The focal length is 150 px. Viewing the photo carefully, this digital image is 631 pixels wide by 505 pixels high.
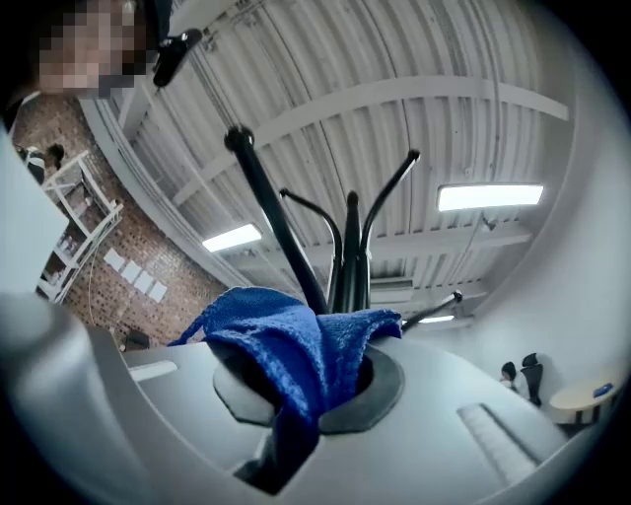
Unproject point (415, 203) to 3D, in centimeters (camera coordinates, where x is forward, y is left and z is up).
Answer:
(159.7, -128.3, 56.2)

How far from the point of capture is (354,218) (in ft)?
0.789

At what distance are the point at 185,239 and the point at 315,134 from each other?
3.010 m

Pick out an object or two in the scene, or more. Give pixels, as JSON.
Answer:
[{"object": "pole", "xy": [350, 261]}, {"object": "cloth", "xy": [296, 345]}]

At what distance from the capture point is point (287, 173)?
1677mm

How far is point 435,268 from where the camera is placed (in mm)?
2386

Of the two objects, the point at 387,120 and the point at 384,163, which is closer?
the point at 387,120

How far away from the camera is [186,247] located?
248.0 centimetres

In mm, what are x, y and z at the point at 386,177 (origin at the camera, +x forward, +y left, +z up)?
(1460, -827, 797)

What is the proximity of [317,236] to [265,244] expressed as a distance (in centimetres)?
109.1

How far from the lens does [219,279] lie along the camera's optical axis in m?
3.126

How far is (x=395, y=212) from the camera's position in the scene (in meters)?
1.765

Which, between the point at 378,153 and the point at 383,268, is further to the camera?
the point at 383,268

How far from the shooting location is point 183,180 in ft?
6.441

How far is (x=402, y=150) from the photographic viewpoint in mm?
1208

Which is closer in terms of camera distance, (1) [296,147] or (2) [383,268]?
(1) [296,147]

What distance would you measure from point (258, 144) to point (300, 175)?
0.585 metres

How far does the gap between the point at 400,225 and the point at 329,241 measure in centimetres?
110.3
